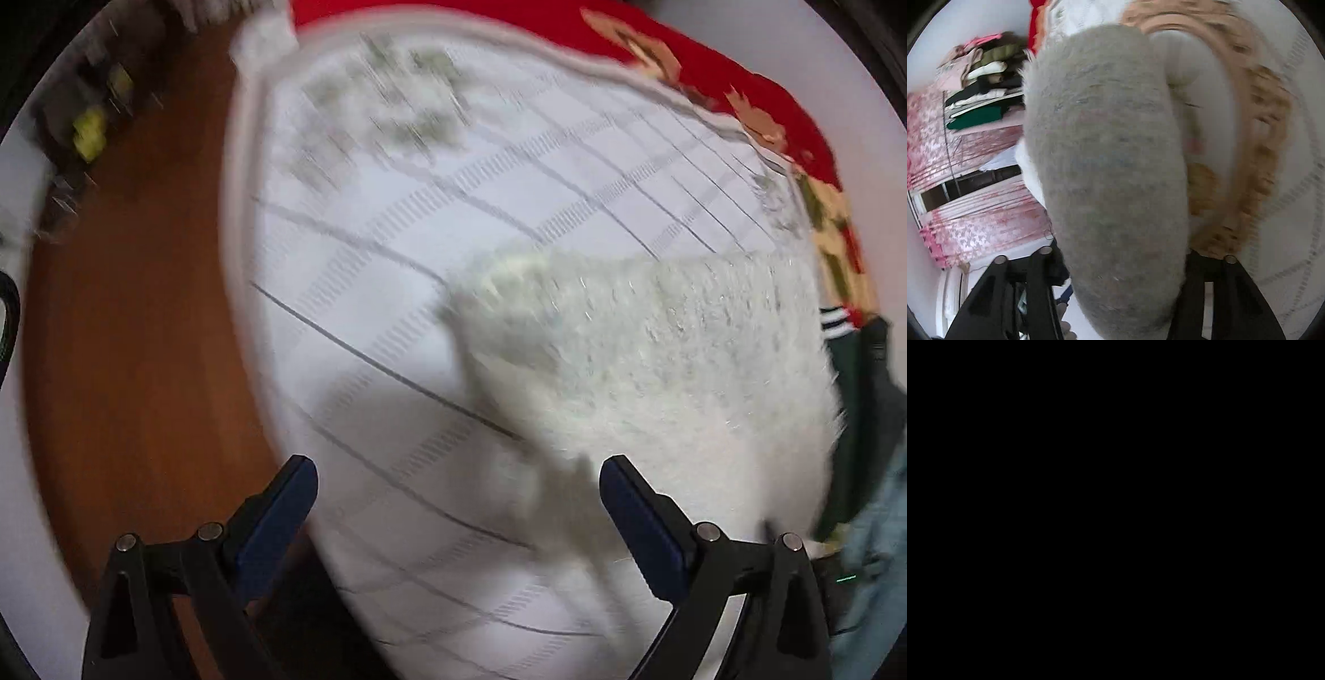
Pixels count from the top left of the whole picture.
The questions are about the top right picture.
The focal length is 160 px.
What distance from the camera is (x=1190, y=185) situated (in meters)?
0.099

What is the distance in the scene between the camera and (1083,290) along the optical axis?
63 mm

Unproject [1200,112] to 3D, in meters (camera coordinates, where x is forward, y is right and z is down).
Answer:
(0.081, 0.052, -0.040)

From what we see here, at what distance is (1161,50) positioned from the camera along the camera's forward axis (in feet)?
0.275

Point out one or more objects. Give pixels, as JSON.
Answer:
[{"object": "fuzzy grey-white garment", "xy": [1111, 170]}]

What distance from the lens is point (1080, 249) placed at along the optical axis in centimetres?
6.0

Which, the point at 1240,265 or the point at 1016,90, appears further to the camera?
the point at 1016,90

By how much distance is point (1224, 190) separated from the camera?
0.275 ft

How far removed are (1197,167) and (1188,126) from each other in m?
0.027

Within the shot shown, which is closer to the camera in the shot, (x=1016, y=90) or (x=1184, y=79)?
(x=1184, y=79)

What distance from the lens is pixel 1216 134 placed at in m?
0.077

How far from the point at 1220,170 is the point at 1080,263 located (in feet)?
0.299

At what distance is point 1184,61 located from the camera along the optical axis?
75mm

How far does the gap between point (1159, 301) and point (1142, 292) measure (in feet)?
0.038

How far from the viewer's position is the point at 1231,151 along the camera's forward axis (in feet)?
0.234

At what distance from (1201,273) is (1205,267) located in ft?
0.039

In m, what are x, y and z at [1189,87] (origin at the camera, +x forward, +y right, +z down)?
(0.081, 0.047, -0.058)

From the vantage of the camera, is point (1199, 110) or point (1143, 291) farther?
point (1199, 110)
